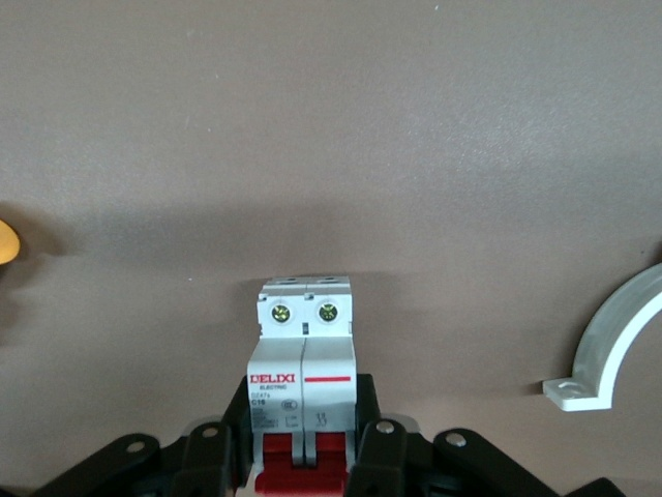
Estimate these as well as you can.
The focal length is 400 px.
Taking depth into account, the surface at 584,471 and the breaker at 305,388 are 17 centimeters apart.
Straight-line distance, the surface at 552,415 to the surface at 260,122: 20 centimeters.
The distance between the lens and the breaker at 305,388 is 13 centimeters.
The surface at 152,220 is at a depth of 18 centimeters.
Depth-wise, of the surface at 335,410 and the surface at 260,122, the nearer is the surface at 335,410.
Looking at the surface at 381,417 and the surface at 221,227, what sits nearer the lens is the surface at 381,417.
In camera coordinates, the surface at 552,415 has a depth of 20 centimeters.
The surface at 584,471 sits 20 centimeters from the camera.
